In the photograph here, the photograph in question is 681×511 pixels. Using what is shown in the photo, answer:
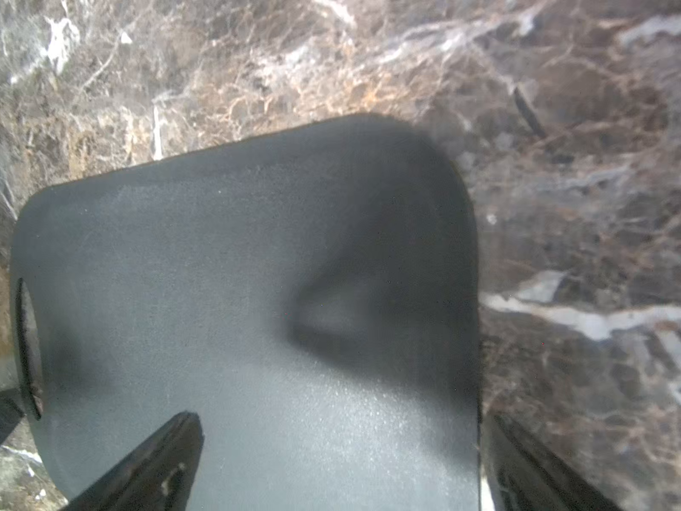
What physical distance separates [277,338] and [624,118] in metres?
0.124

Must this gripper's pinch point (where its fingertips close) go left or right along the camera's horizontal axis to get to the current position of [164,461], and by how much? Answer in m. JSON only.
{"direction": "left", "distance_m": 0.046}

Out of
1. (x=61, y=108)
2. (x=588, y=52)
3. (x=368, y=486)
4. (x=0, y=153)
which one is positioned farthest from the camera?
(x=0, y=153)

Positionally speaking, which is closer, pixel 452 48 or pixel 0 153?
pixel 452 48

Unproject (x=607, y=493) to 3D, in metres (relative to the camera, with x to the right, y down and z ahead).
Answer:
(0.078, 0.065, 0.084)

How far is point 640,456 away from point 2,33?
324 millimetres

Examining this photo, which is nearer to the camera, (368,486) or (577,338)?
(577,338)

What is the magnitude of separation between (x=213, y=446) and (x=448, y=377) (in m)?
0.113

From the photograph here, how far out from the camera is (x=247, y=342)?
0.391ft

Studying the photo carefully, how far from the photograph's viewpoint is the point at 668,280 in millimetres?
76

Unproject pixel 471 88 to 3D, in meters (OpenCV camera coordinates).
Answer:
(0.039, -0.046, 0.086)

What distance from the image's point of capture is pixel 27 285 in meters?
0.171

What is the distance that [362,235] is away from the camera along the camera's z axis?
98mm

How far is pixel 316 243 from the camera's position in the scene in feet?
0.342

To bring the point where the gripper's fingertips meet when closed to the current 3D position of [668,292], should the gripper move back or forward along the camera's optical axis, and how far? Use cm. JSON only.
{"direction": "back", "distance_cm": 1.8}

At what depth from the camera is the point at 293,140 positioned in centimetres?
10.5

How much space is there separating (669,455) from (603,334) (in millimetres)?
35

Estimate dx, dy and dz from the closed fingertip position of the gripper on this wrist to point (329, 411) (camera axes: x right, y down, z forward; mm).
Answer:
(-4, 4, 15)

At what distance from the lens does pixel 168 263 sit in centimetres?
13.0

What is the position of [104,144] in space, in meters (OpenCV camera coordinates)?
(-0.116, -0.051, 0.139)

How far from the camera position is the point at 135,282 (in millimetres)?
139

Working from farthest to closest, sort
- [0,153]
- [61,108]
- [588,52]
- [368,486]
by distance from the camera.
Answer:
[0,153] → [61,108] → [368,486] → [588,52]

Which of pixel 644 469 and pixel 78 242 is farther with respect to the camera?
pixel 78 242

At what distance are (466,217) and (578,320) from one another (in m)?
0.041

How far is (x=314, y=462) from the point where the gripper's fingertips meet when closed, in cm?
3.5

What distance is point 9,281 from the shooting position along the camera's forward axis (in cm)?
17.7

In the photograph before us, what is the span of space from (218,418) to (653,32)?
189 mm
